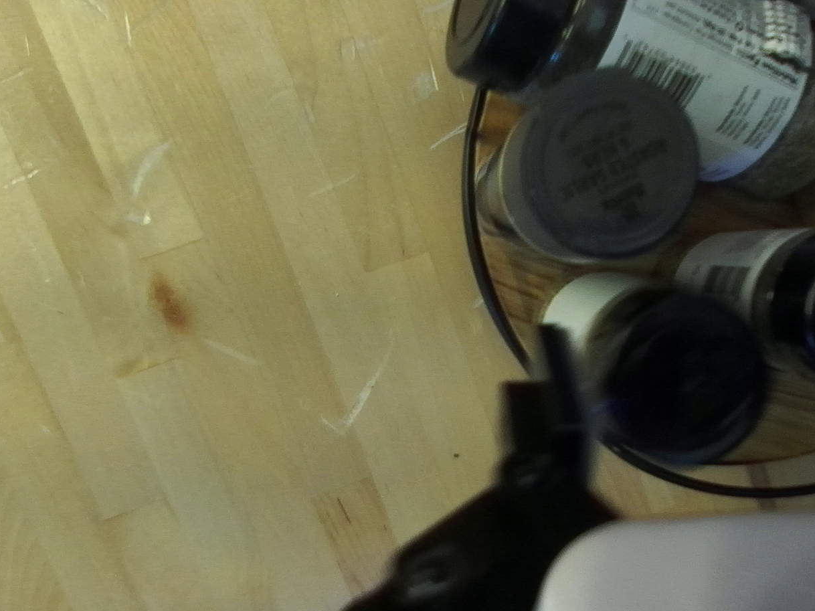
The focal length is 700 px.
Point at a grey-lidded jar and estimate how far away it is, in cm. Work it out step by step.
Position in the image: (585, 184)
Opposite edges: (558, 258), (628, 75)
Size in pixels = √((628 - 558)² + (258 - 75)²) = 196 px
Physical size ≈ 5.4 cm
Distance = focal length × physical size / size in pixels = 700 × 5.4 / 196 = 19.3 cm
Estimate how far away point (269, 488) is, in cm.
30.5
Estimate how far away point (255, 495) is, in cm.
30.5
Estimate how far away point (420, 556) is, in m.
0.098
